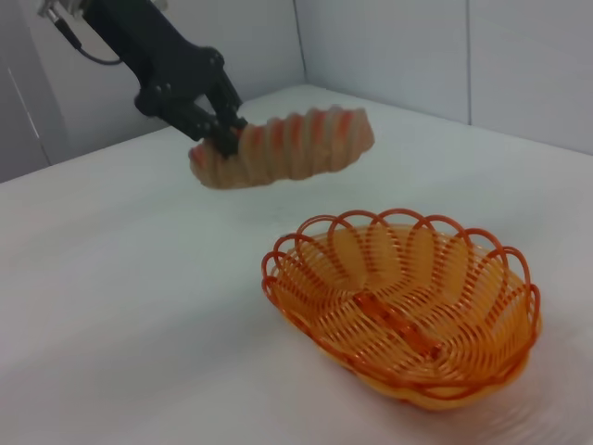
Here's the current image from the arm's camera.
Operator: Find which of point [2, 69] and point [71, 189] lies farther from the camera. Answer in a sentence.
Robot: Point [2, 69] sits farther back.
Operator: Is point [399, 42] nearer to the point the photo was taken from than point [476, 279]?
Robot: No.
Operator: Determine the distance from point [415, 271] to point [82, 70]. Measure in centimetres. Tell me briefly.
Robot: roughly 66.5 cm
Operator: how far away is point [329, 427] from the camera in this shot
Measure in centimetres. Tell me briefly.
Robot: 31.7 cm or so.
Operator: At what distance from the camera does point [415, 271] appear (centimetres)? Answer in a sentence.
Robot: That's 40.5 cm.
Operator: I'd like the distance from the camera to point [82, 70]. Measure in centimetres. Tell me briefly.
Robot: 85.4 cm or so.
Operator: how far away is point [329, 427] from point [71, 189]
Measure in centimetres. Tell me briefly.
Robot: Best guess: 56.4 cm.
